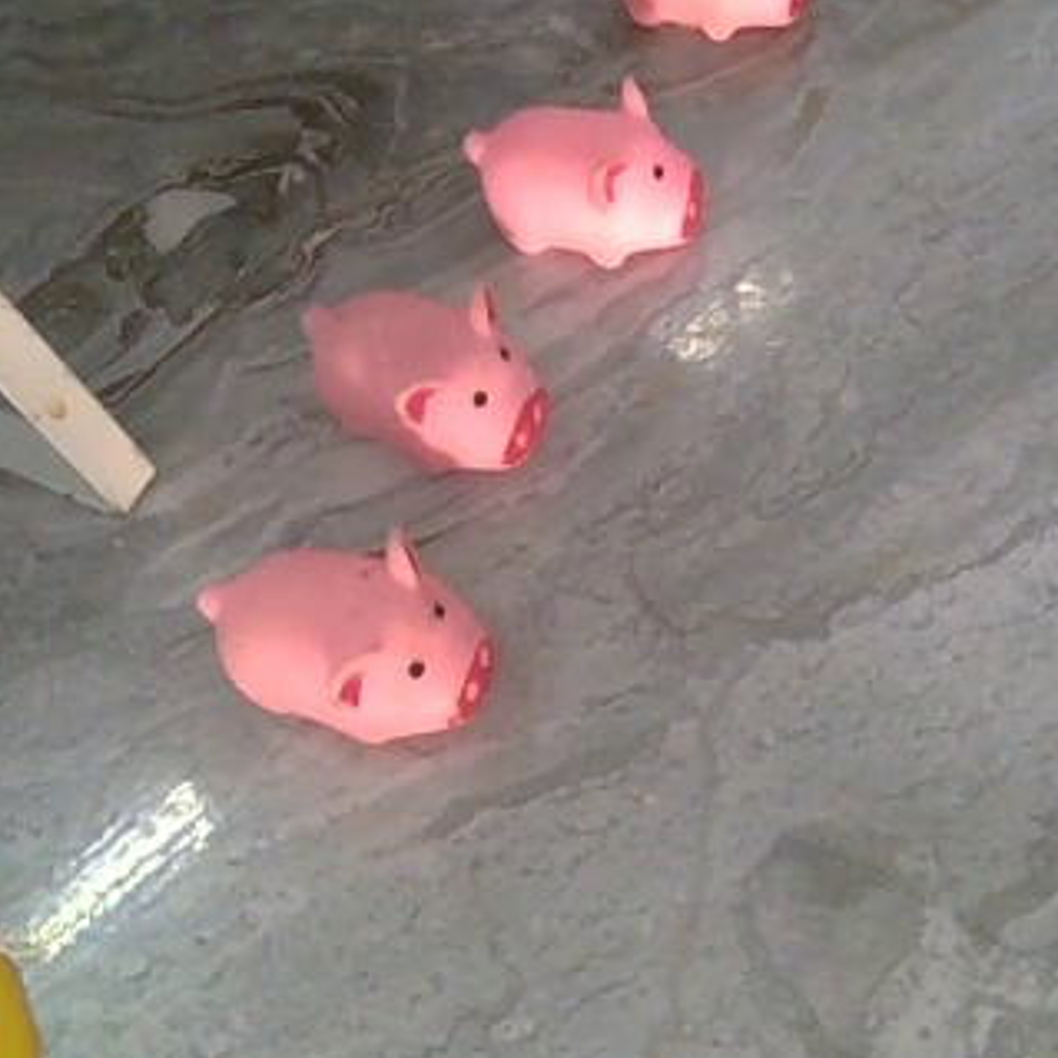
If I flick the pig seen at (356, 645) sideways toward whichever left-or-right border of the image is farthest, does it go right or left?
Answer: right
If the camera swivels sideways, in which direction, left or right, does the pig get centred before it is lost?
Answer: left
